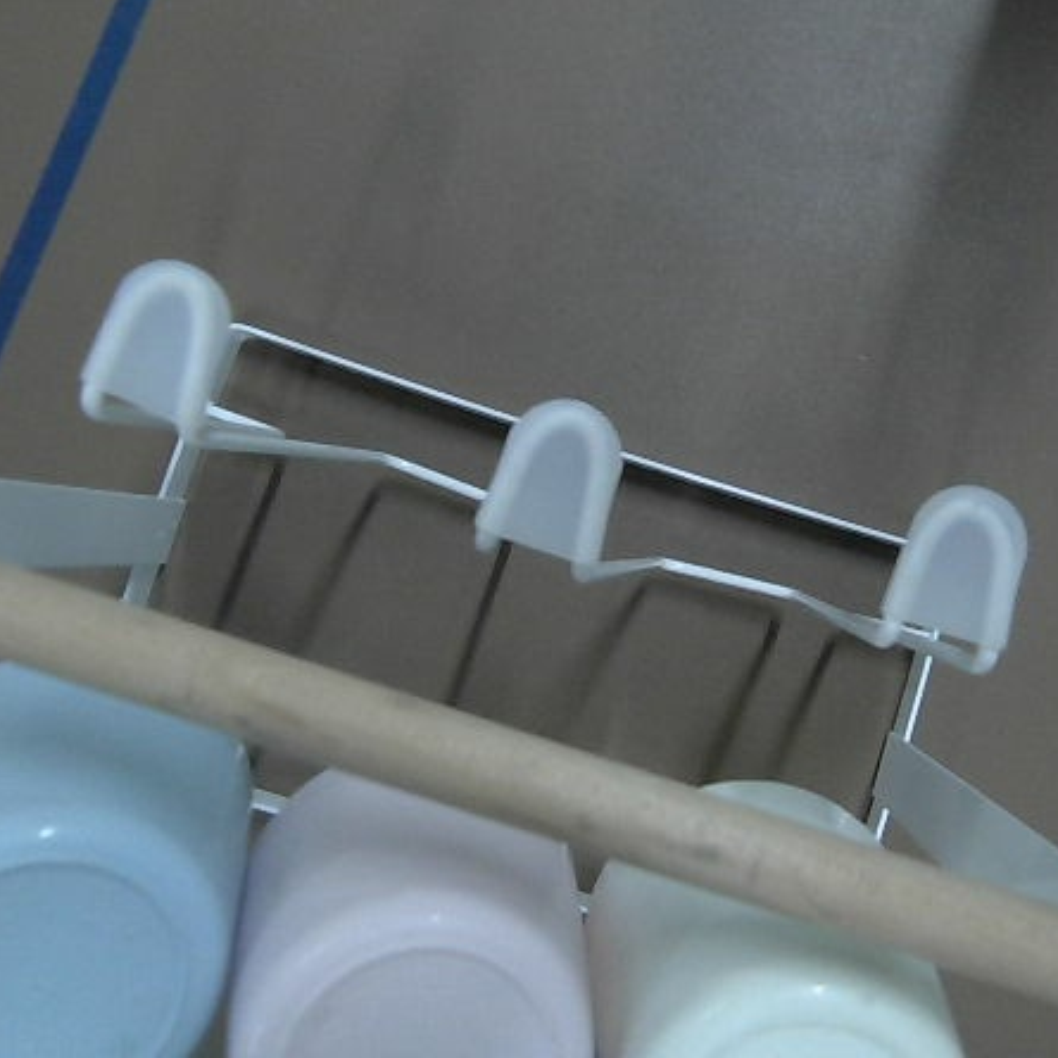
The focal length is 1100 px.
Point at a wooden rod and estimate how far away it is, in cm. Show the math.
Position in the image: (985, 933)
Edges: (493, 817), (520, 733)
Apparent span = √((520 − 493)² + (817 − 733)²) = 88 px
Actual span ≈ 1.2 cm
Depth = focal length × actual span ÷ apparent span = 1100 × 1.2 ÷ 88 = 15.0 cm
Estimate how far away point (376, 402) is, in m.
0.334
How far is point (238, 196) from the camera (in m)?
0.339
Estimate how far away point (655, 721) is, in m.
0.331
